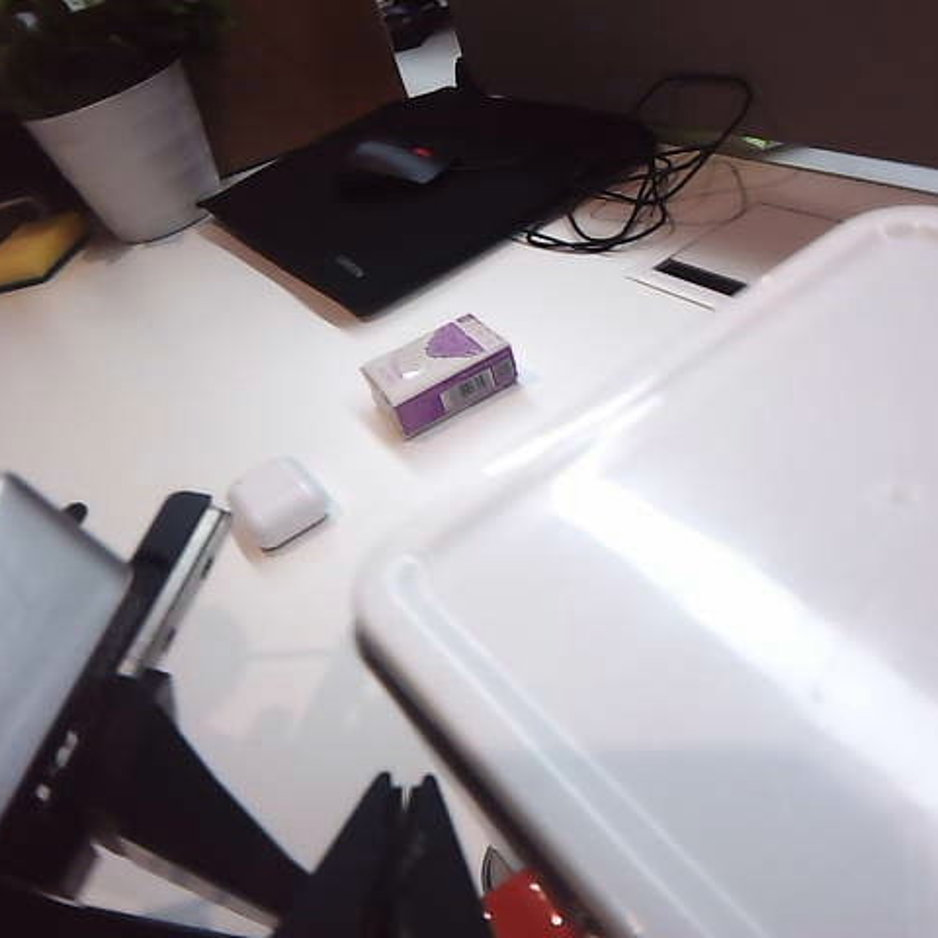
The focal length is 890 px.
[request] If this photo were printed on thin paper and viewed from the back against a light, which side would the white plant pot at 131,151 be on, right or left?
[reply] right
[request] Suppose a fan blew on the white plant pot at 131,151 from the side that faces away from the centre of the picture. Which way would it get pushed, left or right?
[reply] right
